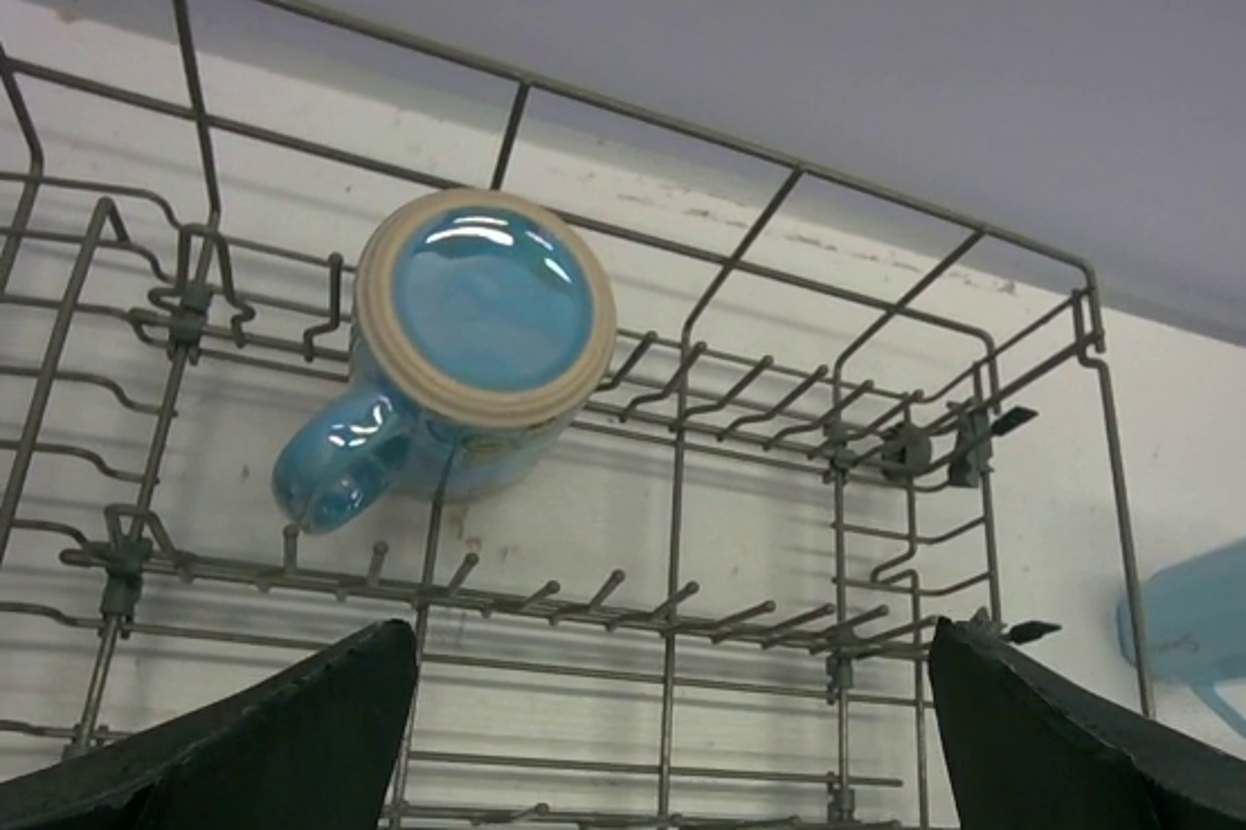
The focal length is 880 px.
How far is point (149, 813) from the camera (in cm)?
7.9
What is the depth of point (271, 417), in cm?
39.4
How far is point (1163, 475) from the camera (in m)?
0.615
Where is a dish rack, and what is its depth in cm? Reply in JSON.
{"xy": [846, 439], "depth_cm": 45.8}
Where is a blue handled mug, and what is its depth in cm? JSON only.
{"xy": [482, 334], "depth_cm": 27.4}
